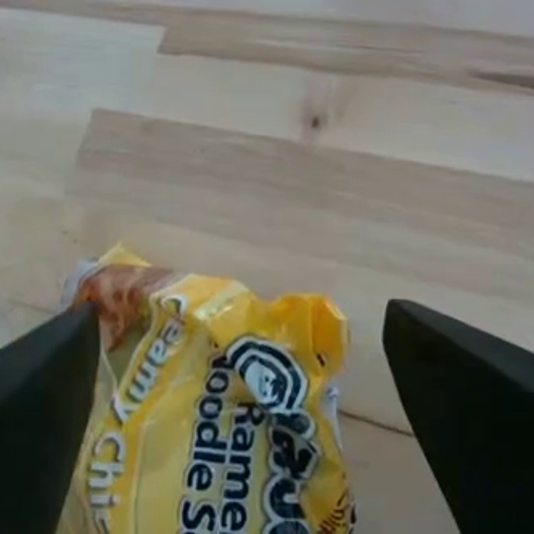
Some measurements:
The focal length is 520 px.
For the fingers to point straight at the snack bag at (213, 455), how much horizontal and vertical travel is needed in inches? 0.3 left, then 1.5 down
Depth of the snack bag at (213, 455) from the viewer in inches? 5.0
